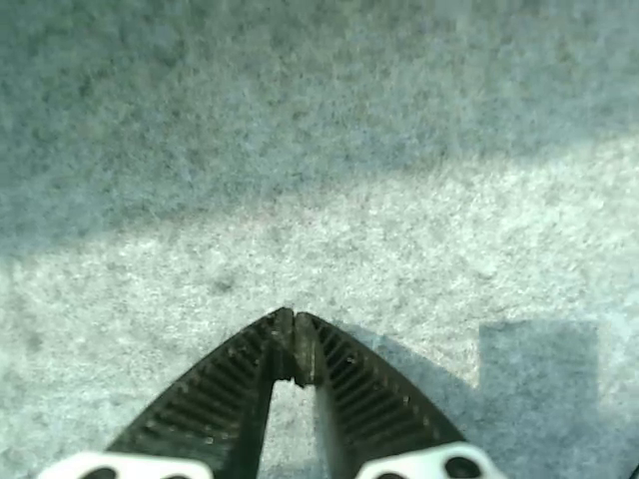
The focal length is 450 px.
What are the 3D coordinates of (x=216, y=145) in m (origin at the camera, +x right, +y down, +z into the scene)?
(-0.037, -0.030, 0.144)

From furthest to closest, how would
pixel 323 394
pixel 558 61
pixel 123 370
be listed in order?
pixel 123 370
pixel 558 61
pixel 323 394

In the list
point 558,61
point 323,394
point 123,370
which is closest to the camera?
point 323,394

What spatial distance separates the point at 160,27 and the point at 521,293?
0.461 ft

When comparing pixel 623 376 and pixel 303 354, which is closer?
pixel 303 354

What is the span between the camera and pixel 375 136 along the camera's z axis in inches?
5.51

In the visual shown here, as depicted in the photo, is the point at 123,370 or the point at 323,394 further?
the point at 123,370

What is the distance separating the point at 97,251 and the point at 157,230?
0.072ft

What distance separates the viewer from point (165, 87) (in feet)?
0.469

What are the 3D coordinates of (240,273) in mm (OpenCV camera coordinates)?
(-30, 11, 148)

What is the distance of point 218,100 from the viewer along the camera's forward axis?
0.467 ft

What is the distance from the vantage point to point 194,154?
14.5cm

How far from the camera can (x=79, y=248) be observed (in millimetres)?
151

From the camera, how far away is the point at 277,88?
5.54 inches

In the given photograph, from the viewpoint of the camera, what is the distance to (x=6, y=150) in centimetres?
14.9

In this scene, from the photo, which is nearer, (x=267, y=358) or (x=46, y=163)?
(x=267, y=358)

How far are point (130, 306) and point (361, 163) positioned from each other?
9.1cm

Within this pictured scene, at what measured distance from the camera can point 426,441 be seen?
82 millimetres

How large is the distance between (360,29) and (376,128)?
0.098ft

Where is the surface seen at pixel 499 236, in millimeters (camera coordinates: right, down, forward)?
(52, -1, 140)

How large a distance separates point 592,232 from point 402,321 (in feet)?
0.210

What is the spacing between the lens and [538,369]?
0.144 metres
